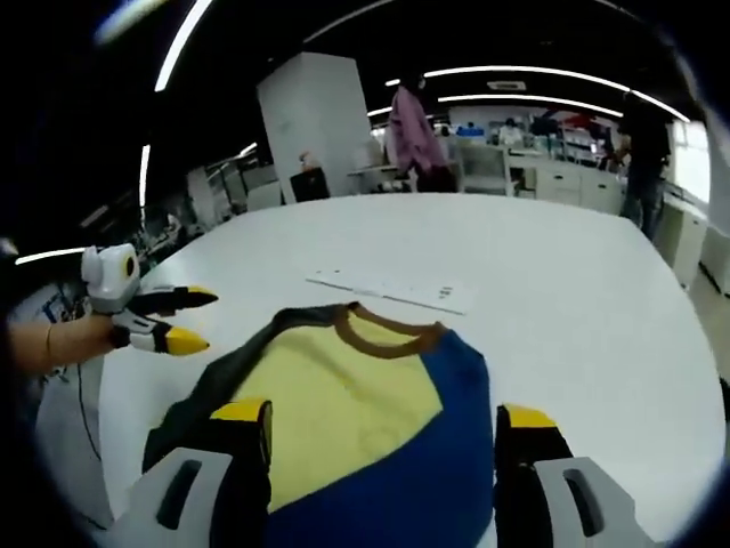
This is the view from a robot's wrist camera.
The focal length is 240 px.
Q1. How far is it from point <275, 380> over to point <245, 220>? Use centimetres.
A1. 135.7 centimetres.

Q2. Between point <275, 380> and point <348, 131>, which is at greater depth?
A2. Point <348, 131>.

Q3. the depth at point <274, 407>? Use centimetres.
A3. 20.1 centimetres.

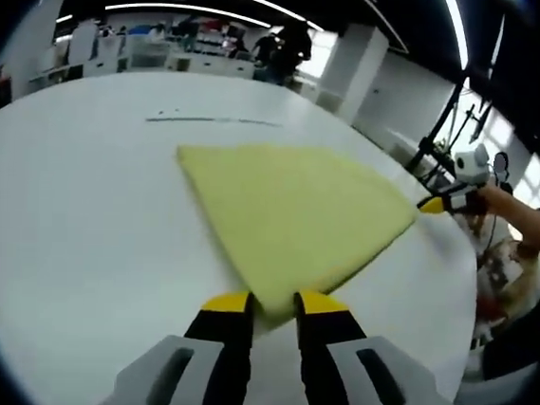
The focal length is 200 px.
Q4. How far is it from point <176, 328> over to point <433, 219>? Use centimetres.
A4. 52.1 centimetres.

Q5. Between point <343, 262> and point <433, 219>, which is at greater depth?
A5. Point <433, 219>.

Q6. the depth at point <176, 328>? Use centimetres.
A6. 9.4 centimetres.

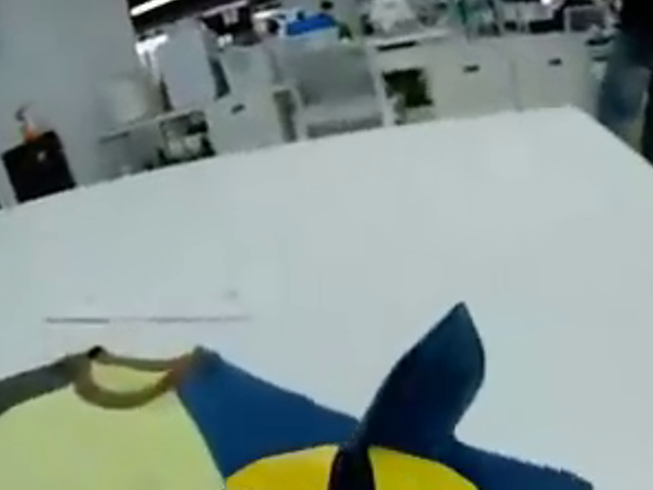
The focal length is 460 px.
Q7. How far is it from point <286, 139> over to point <328, 126>? Use centimetres.
A7. 22.7 centimetres.

Q8. Between point <14, 60> and point <588, 416>, which is at greater depth?
A8. Point <14, 60>.

Q9. the depth at point <328, 126>? Use centimetres.
A9. 228.1 centimetres.

